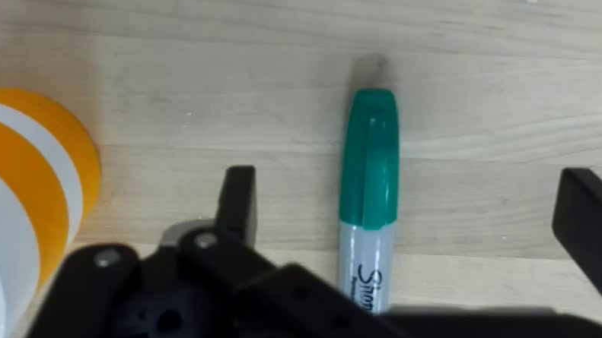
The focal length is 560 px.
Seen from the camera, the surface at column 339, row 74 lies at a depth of 209 mm.
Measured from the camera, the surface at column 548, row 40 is 205 mm away.
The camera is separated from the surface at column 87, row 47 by 203 mm.
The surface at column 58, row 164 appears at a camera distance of 185 mm.
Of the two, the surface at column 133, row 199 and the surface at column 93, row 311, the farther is the surface at column 133, row 199.
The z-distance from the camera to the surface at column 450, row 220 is 233 mm.
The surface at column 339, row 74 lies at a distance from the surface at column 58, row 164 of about 103 mm.
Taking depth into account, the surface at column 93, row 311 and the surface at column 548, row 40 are 183 mm apart.
